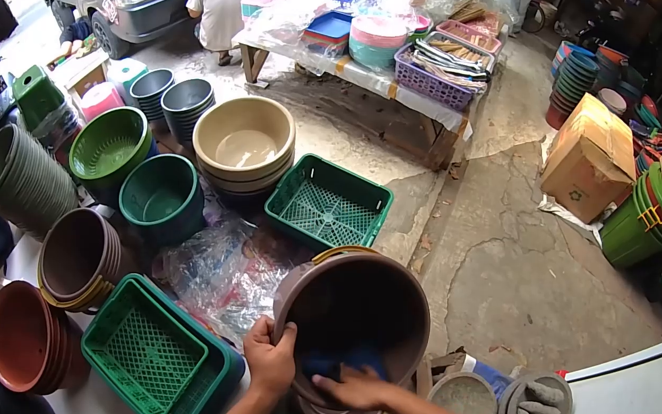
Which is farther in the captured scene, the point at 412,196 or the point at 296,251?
the point at 412,196

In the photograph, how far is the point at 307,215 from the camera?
107.1cm

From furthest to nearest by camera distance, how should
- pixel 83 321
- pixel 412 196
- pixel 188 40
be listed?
1. pixel 188 40
2. pixel 412 196
3. pixel 83 321

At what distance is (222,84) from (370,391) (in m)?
2.333

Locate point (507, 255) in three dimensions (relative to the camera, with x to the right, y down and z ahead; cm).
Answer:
(96.2, 25.5, 158.7)

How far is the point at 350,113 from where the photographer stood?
206.7cm

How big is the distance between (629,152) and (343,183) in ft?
6.235

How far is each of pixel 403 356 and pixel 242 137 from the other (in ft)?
2.794

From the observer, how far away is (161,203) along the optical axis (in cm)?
101.3

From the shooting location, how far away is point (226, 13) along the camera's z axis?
6.271ft

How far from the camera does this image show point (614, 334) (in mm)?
1341

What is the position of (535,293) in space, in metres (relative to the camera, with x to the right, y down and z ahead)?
(1.120, 0.465, 1.501)

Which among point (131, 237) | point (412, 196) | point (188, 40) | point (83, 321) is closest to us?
point (83, 321)

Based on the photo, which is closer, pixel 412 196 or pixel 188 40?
pixel 412 196

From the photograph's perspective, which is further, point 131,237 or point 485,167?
point 485,167

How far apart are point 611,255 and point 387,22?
6.640 feet

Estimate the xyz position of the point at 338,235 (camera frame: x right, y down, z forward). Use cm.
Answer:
(2.4, 9.1, 104.5)

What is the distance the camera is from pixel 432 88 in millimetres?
1477

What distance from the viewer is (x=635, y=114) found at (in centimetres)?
233.2

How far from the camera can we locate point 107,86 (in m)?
1.190

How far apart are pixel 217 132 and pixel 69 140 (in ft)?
2.236

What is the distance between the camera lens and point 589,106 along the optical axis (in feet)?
5.232

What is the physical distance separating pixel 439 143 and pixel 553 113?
55.36 inches
